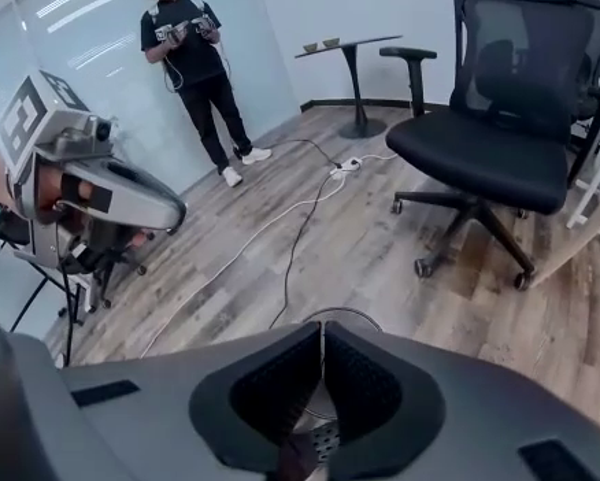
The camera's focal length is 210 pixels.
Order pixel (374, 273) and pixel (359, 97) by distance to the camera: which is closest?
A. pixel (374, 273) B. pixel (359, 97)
A.
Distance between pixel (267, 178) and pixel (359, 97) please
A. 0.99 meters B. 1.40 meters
A.
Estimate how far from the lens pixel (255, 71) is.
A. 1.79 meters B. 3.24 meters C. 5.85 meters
A.
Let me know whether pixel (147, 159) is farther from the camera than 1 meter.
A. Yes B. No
A.
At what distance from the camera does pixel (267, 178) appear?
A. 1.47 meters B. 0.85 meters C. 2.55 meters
A.
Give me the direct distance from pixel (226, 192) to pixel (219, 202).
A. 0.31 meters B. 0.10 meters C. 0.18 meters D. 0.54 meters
B.
